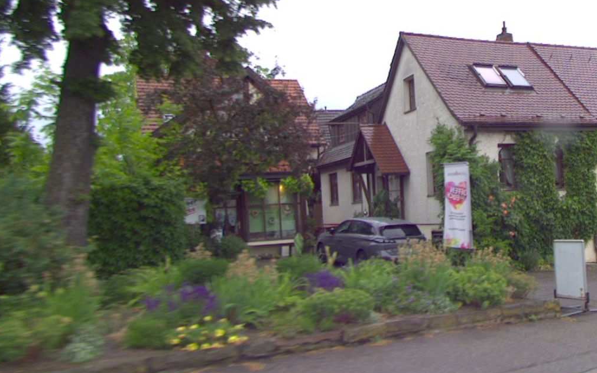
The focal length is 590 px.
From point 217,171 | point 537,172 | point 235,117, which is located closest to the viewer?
point 235,117

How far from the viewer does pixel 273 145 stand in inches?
515

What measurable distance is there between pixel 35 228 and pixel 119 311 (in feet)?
4.01

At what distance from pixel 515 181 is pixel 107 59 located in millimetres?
11393

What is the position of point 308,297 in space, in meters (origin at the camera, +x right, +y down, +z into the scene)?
(0.13, 1.24, 6.89)

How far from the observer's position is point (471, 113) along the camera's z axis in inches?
625

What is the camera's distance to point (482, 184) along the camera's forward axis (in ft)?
50.6

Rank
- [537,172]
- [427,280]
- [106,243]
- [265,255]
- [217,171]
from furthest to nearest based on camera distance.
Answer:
[265,255], [537,172], [217,171], [106,243], [427,280]

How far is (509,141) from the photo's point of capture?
53.6 feet

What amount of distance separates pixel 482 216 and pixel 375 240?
2911 mm

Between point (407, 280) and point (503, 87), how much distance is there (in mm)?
12050

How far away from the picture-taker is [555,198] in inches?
635

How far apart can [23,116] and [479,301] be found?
9750 mm

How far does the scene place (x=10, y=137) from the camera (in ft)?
40.3

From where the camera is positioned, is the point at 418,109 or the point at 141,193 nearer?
the point at 141,193

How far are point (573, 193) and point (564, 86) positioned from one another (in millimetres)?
3848

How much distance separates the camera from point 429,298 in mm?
7255

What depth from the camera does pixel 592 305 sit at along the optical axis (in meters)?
8.67

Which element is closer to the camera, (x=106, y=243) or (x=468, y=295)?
(x=468, y=295)

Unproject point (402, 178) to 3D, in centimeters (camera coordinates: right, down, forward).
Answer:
(357, -27, 1975)

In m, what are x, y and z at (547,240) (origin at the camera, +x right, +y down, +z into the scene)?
(7.17, 1.51, 16.04)

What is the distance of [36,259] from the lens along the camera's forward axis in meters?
6.82

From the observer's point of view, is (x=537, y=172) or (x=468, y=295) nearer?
(x=468, y=295)
